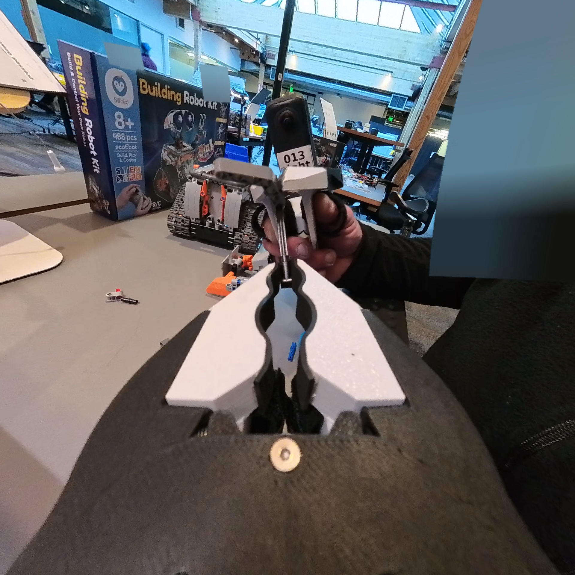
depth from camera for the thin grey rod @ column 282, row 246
15.4cm.

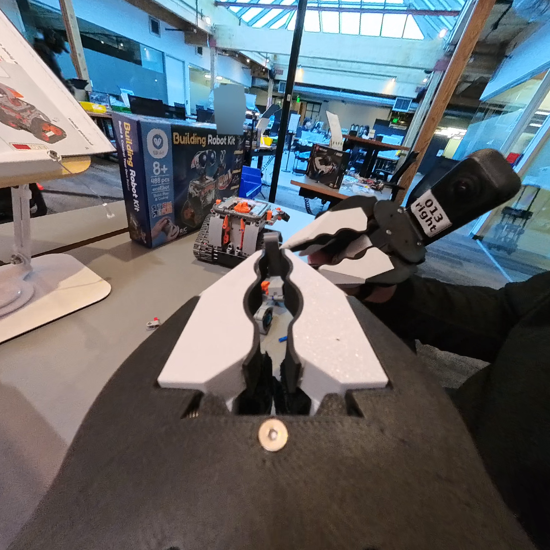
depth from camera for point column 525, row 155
325.6cm.

